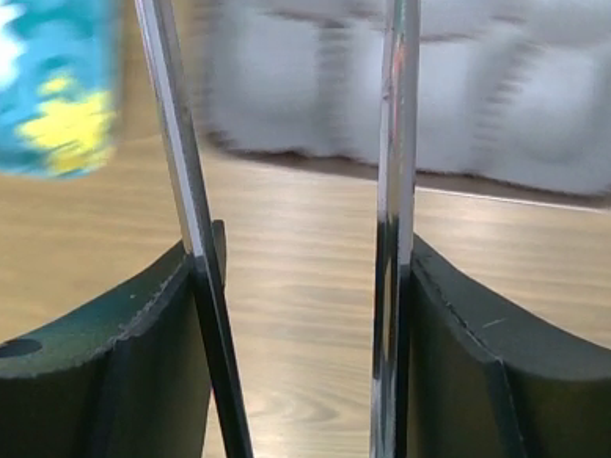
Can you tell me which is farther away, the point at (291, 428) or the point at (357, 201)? the point at (291, 428)
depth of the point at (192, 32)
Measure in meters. 0.277 m
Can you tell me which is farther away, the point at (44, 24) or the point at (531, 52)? the point at (44, 24)
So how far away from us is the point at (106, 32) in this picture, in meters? 0.278 m
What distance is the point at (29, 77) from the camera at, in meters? 0.290 m
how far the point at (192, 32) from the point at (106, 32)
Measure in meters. 0.040 m
